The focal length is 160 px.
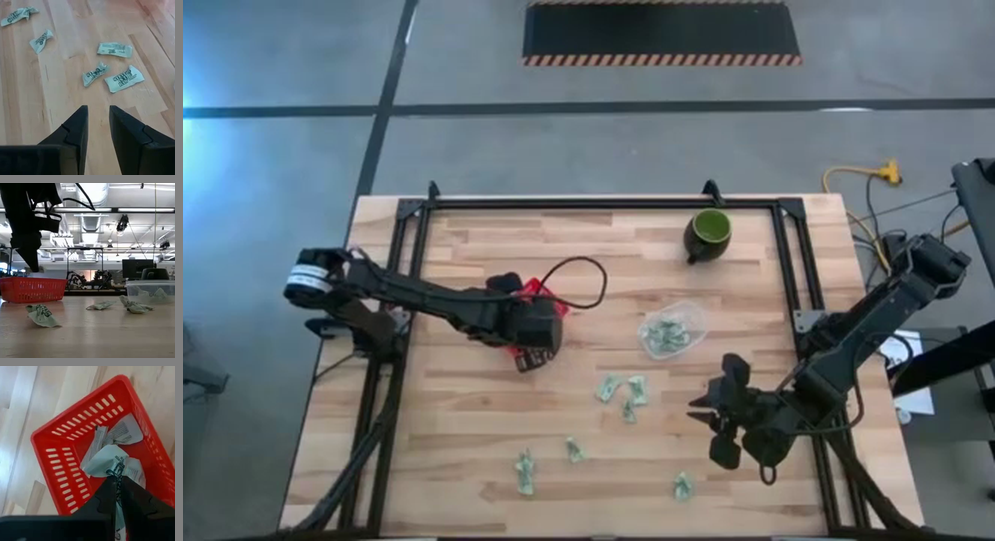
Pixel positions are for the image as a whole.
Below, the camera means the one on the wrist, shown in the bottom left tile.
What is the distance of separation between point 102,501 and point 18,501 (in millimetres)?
232

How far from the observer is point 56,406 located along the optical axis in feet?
0.736

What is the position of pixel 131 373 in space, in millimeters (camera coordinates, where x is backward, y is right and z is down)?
(-177, 51, -92)

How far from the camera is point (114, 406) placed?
0.526 ft

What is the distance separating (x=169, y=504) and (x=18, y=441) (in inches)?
9.09

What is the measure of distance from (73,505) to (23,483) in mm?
121

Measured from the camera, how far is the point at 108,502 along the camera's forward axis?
0.067 m

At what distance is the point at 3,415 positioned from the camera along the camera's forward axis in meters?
0.271

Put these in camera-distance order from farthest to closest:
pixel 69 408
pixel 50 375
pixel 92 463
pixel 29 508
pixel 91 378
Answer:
pixel 29 508 → pixel 50 375 → pixel 91 378 → pixel 69 408 → pixel 92 463

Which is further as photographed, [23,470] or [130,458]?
[23,470]

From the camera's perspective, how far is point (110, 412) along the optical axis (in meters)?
0.170

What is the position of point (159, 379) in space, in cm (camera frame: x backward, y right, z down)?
(-16.4, 7.9, -8.1)

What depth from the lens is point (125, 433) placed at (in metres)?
0.165

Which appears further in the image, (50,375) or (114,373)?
(50,375)

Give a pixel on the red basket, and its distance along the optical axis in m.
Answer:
[58, 453], 0.188 m

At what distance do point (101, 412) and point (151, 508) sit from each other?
12.5 centimetres

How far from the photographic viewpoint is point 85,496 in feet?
0.619

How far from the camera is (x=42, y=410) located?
0.774 ft
